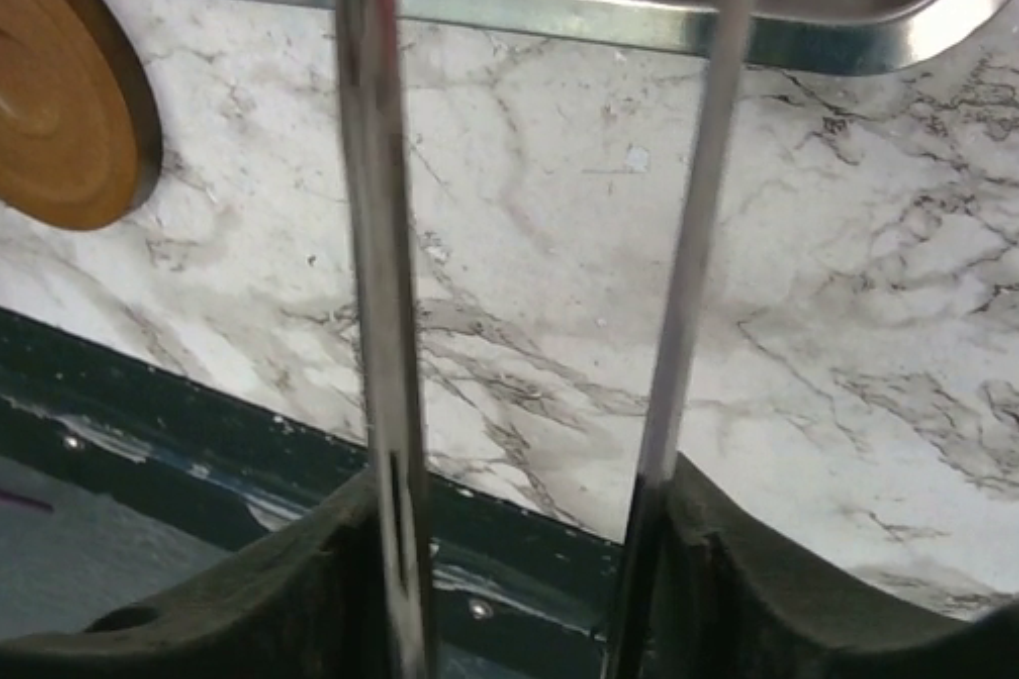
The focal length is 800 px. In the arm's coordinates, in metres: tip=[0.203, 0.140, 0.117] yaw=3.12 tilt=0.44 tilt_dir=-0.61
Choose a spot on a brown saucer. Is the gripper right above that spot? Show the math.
Brown saucer: pixel (33, 91)
Where the gripper would land: (670, 220)
Error right in the picture ≈ -0.228 m
Error up in the picture ≈ 0.013 m
Picture right, in the arm's axes = (cos(yaw), sin(yaw)) = (cos(3.12), sin(3.12)) = (-1.000, 0.022)
Picture up, in the arm's axes = (-sin(yaw), cos(yaw)) = (-0.022, -1.000)
Move = error right * picture right + error up * picture up = -0.228 * (-1.000, 0.022) + 0.013 * (-0.022, -1.000) = (0.228, -0.018) m
Target = tip + move = (0.203, 0.140) + (0.228, -0.018) = (0.431, 0.122) m
Length of the move = sqrt(0.228^2 + (-0.018)^2) = 0.229 m
Lined up (within 0.02 m)? 0.229 >= 0.02, so no
